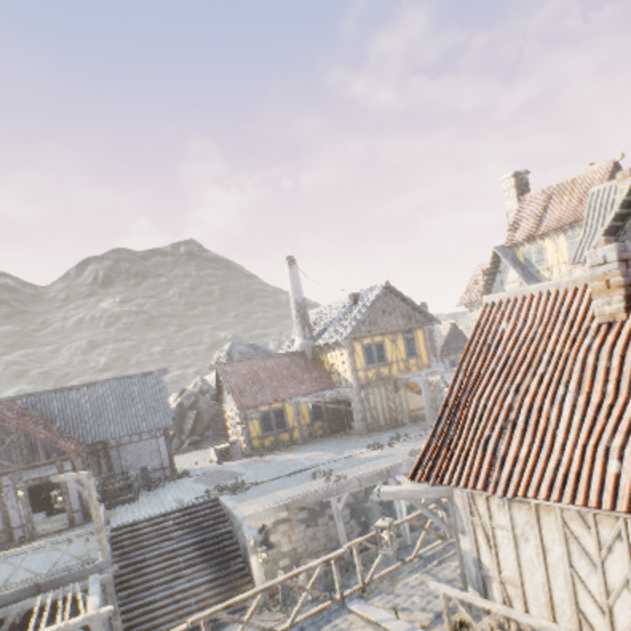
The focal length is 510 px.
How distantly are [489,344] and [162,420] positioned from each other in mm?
22740

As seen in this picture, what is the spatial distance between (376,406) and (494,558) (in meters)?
23.5

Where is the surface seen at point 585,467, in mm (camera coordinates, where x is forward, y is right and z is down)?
(6409, 3671, 2079)

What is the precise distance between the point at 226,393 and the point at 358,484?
15236mm

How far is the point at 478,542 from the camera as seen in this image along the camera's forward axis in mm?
7815

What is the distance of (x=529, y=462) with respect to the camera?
23.5 feet

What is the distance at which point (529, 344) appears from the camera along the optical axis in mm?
8816

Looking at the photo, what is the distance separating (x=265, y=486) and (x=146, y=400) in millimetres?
10136

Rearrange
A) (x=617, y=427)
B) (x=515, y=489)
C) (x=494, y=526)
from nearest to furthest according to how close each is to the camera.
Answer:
(x=617, y=427) → (x=515, y=489) → (x=494, y=526)

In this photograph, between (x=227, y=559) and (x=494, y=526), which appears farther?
(x=227, y=559)

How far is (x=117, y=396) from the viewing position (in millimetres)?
29199

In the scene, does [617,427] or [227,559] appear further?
[227,559]

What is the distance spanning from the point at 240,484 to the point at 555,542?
18.8 meters

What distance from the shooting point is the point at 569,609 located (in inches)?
255

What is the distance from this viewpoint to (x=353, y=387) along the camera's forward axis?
30.7 metres

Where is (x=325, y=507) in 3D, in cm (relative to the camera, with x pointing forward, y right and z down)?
(2001, 42, 784)

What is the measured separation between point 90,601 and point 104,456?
14.3 m

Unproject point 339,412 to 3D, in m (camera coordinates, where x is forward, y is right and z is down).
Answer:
(32.51, 1.63, 6.46)

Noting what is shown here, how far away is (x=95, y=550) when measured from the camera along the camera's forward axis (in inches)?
722

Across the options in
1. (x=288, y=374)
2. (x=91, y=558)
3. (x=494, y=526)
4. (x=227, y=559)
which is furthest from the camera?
(x=288, y=374)

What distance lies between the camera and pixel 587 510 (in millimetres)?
6114

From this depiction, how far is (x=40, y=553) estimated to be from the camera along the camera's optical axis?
19351 mm

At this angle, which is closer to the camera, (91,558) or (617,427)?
(617,427)
